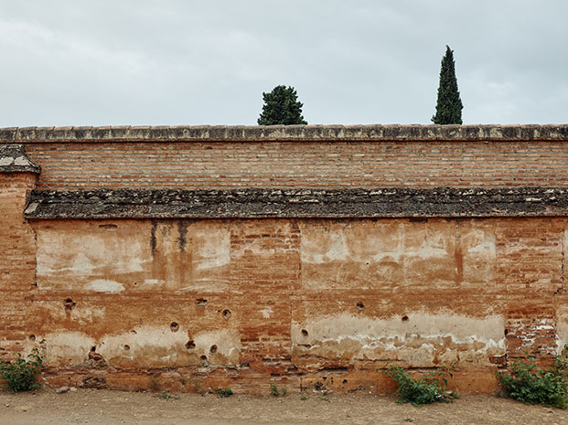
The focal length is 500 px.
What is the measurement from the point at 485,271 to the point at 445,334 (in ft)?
3.48

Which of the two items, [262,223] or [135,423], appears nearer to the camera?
[135,423]

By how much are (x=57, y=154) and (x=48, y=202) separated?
0.80 meters

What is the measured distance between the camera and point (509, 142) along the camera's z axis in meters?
7.65

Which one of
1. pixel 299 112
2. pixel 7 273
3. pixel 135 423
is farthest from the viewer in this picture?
pixel 299 112

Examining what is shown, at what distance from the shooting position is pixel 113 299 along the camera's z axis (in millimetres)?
7094

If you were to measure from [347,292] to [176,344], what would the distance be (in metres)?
2.56

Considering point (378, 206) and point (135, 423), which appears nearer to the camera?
point (135, 423)

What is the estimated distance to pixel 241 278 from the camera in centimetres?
713

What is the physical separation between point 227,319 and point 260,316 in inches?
18.7

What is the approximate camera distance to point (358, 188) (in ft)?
24.6

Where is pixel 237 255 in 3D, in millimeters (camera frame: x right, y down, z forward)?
(-674, 619, 7141)

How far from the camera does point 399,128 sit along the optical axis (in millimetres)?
7552

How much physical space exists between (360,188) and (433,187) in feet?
3.56

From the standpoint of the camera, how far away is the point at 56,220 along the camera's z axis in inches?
279

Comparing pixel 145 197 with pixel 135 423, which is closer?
pixel 135 423

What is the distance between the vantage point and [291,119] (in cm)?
1857

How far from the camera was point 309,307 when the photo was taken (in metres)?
7.16

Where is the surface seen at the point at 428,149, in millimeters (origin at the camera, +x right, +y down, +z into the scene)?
(2195, -961, 7608)

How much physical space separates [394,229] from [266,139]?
231cm

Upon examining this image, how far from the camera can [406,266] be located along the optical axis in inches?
285

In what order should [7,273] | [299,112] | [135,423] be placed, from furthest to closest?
[299,112] > [7,273] > [135,423]

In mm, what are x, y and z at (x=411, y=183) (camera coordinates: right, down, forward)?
(1915, -443, 7544)
